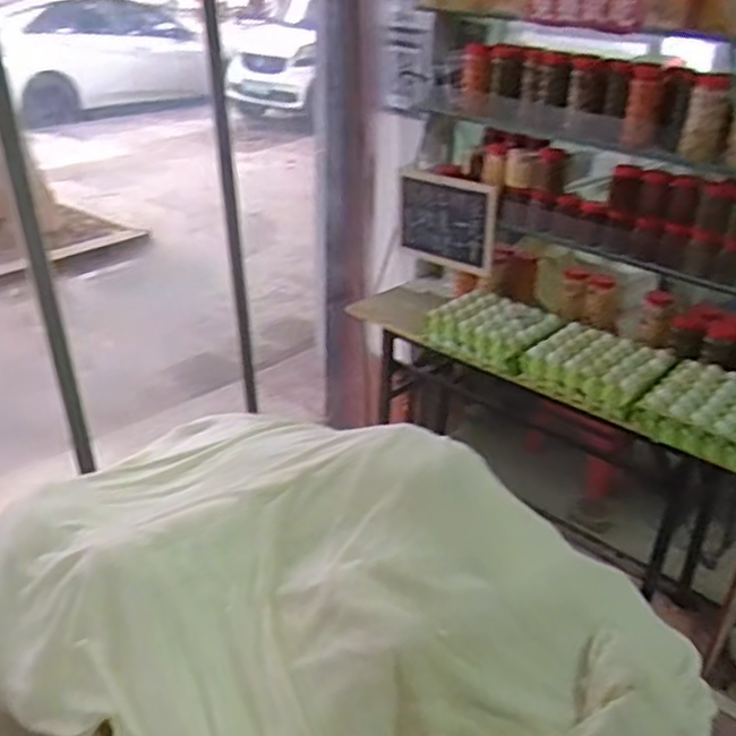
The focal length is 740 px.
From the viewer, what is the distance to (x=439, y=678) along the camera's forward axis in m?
0.630

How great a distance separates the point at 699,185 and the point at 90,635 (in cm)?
152.4

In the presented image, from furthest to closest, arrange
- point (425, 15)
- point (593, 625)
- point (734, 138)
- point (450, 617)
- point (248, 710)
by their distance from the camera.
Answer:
point (425, 15)
point (734, 138)
point (593, 625)
point (450, 617)
point (248, 710)

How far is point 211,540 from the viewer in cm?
73.0

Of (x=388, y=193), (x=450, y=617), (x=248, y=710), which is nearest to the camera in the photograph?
(x=248, y=710)

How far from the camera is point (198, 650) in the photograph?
0.649m

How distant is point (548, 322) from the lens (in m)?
1.887

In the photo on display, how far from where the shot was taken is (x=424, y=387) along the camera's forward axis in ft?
7.691

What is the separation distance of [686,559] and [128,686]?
190.4 cm

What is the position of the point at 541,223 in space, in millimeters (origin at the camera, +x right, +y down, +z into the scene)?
(448, -370, 1890)

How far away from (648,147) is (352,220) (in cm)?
100.6

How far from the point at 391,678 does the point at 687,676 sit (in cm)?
38.1

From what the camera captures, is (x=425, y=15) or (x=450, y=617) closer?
(x=450, y=617)

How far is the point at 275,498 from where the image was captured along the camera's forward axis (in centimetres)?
77.1

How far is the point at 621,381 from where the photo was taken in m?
1.633

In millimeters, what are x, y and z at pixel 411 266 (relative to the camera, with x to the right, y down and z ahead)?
(138, -313, 2305)

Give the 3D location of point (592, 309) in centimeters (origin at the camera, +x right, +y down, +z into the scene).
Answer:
(62.3, -16.1, 201.7)

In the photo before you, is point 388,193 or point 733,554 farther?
point 388,193

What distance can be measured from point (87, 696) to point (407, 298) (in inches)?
65.73

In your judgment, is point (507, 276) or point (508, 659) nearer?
point (508, 659)

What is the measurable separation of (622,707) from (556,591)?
14.2cm

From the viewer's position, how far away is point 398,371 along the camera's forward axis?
7.067 ft

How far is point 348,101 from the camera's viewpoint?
2181 mm
